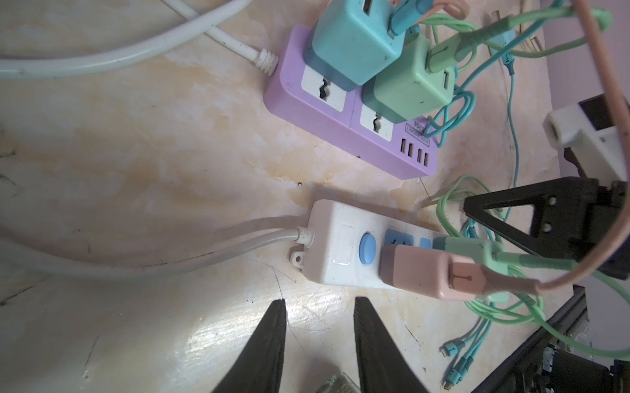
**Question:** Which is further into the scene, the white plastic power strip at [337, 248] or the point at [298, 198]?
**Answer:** point at [298, 198]

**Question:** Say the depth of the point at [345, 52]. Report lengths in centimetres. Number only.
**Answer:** 12.3

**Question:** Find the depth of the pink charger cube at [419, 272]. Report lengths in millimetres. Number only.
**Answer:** 133

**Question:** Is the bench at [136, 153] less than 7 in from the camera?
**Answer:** Yes.

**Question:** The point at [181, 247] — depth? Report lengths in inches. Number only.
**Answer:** 4.9

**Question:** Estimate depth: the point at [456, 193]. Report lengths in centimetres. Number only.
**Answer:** 27.7

